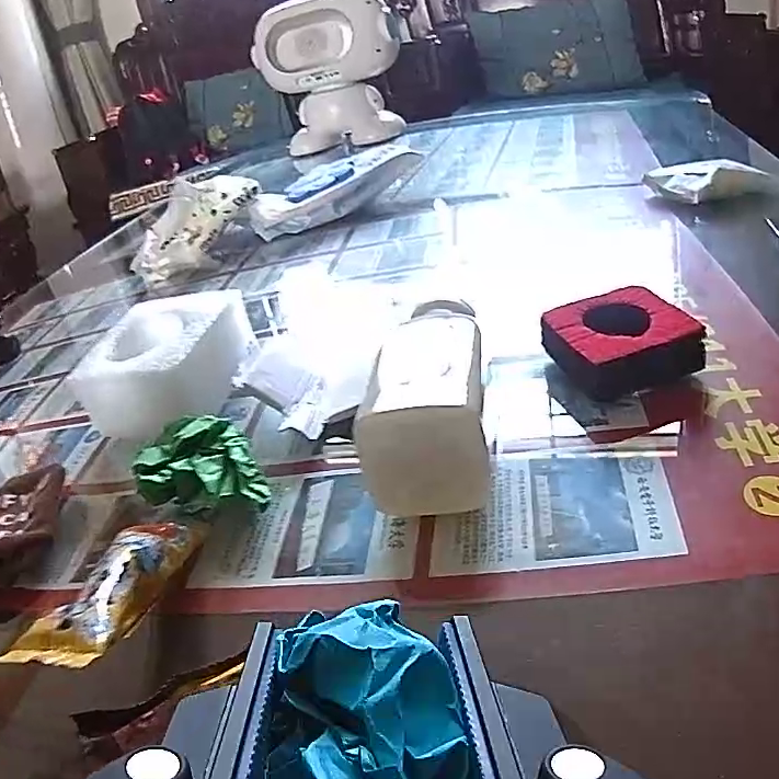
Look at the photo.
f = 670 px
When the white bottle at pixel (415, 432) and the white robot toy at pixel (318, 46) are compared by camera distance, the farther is the white robot toy.
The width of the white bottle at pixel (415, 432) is 48 mm.
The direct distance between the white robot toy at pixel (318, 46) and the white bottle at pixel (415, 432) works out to 1051 mm.
